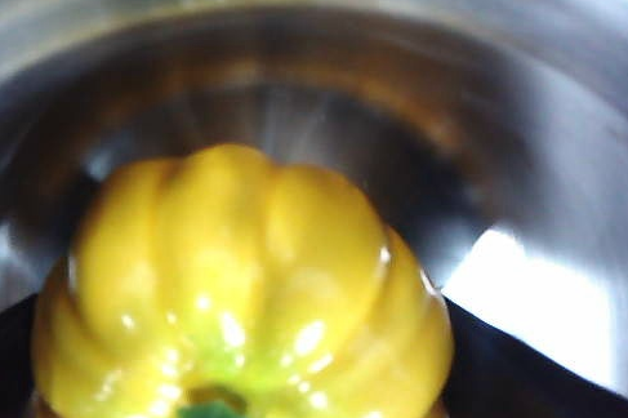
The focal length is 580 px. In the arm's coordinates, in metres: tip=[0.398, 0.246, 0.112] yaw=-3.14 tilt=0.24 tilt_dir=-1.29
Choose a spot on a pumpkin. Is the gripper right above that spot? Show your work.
Pumpkin: at (241, 315)
Spot straight below the gripper: (239, 312)
Error right in the picture ≈ 0.002 m
Error up in the picture ≈ 0.017 m
Picture right, in the arm's axes = (cos(yaw), sin(yaw)) = (cos(-3.14), sin(-3.14)) = (-1.000, -0.002)
Picture up, in the arm's axes = (-sin(yaw), cos(yaw)) = (0.002, -1.000)
Move = error right × picture right + error up × picture up = 0.002 × (-1.000, -0.002) + 0.017 × (0.002, -1.000) = (-0.002, -0.017) m
Goal = tip + move = (0.398, 0.246) + (-0.002, -0.017) = (0.396, 0.229) m
Distance to move = √((-0.002)² + (-0.017)²) = 0.017 m
Lined up (within 0.02 m)? 0.017 < 0.02, so yes
